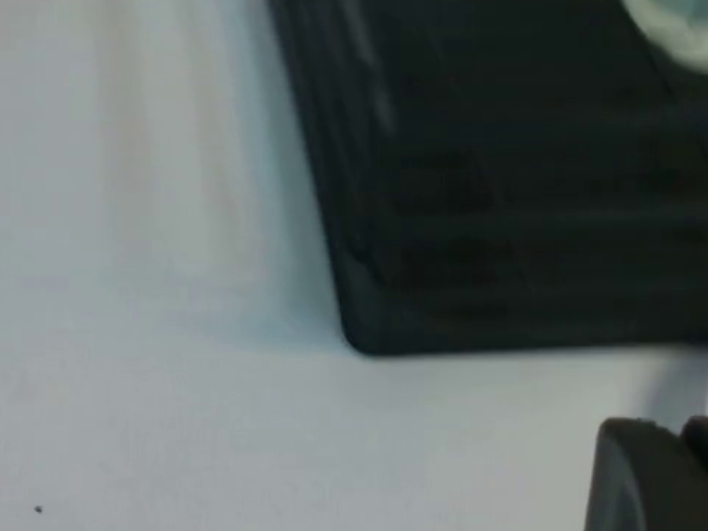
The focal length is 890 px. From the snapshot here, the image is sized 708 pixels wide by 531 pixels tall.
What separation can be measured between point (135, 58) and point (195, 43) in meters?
0.038

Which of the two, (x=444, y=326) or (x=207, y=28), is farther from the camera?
(x=207, y=28)

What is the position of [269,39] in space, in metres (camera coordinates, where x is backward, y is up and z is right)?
(-0.557, 0.139, -0.052)

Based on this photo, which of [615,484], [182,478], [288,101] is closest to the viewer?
[615,484]

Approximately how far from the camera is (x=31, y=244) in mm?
443

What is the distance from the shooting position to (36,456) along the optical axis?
1.206 feet

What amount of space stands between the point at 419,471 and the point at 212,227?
0.167 m

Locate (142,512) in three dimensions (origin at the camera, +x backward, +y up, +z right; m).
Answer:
(-0.353, -0.099, -0.084)

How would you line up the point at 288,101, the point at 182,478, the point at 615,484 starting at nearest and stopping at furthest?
the point at 615,484
the point at 182,478
the point at 288,101

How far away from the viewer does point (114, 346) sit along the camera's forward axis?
0.405 meters

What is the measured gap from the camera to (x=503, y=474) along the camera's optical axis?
1.221 ft

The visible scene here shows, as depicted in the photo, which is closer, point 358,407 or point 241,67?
point 358,407

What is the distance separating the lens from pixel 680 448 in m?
0.109

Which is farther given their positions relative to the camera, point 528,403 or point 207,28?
point 207,28

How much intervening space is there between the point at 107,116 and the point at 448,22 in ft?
0.704

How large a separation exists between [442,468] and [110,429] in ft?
0.466

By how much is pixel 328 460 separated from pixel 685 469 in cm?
28.1

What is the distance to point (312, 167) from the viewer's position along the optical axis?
48.1cm

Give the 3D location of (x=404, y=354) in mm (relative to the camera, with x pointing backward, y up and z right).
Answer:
(-408, -41, 23)

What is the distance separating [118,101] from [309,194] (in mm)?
132

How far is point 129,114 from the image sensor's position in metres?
0.507

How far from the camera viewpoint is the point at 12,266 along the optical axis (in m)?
0.433

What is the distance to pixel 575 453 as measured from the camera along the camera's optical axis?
0.380 metres
